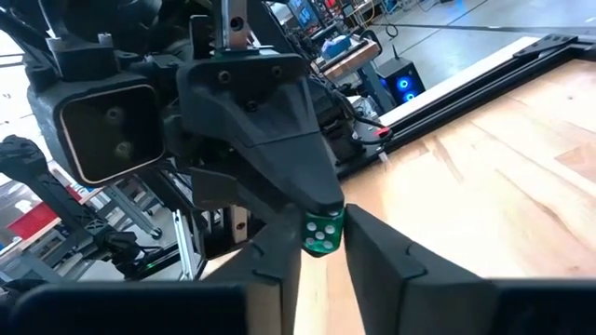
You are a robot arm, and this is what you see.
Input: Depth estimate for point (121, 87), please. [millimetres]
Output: 130mm
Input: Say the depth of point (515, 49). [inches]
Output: 21.9in
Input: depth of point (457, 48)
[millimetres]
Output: 3222mm
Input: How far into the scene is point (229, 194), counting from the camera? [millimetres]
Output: 152mm
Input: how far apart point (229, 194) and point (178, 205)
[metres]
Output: 0.524m
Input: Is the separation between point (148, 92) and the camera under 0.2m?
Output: yes
